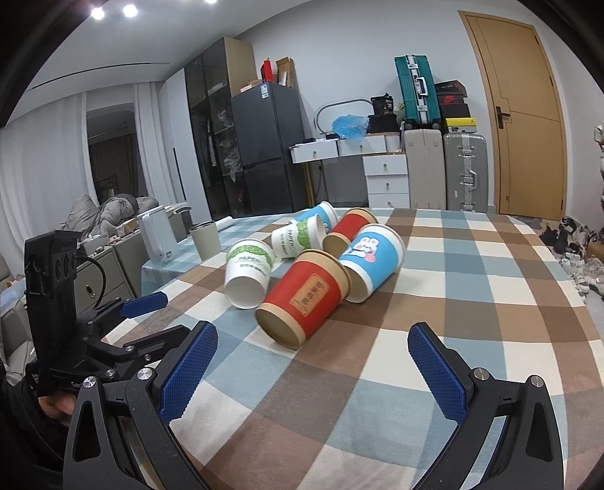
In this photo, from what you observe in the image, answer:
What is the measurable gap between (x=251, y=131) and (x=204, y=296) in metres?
2.136

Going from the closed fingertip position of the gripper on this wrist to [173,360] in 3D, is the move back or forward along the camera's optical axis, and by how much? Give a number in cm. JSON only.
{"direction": "back", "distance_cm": 5.8}

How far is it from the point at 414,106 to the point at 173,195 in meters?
3.152

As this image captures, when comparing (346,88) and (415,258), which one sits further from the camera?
(346,88)

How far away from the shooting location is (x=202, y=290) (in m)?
0.364

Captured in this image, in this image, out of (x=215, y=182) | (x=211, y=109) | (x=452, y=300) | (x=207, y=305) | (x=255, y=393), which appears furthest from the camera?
(x=215, y=182)

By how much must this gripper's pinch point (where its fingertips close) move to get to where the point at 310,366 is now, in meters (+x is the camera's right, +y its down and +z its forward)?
(-0.002, 0.061, 0.067)

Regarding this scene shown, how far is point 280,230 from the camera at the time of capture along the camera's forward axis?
0.404m

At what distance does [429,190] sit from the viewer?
5.282ft

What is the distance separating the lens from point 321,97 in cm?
189.6

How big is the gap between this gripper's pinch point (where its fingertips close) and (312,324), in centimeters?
8.5

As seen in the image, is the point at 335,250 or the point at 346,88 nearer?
the point at 335,250

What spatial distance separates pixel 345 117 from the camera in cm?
172.7

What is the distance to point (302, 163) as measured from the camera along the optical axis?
2.189 m

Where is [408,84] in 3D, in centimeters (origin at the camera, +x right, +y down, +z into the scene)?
(75.5, -136.9, 130.2)

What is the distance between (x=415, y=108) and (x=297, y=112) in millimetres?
1202

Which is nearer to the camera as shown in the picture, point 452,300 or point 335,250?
point 452,300

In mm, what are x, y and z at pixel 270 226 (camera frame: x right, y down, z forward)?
(-115, -95, 646)

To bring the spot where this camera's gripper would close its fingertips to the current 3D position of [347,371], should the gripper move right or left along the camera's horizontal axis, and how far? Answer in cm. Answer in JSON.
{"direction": "right", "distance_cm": 3.1}

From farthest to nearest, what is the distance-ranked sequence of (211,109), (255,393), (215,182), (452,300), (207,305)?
(215,182) → (211,109) → (207,305) → (452,300) → (255,393)

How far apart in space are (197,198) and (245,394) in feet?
10.268

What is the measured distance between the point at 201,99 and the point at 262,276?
298.6cm

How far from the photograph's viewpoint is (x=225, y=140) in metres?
2.269

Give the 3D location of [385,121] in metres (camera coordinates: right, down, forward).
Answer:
(0.607, -1.132, 1.574)

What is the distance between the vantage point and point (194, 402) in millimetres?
164

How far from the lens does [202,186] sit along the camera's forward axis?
8.728 ft
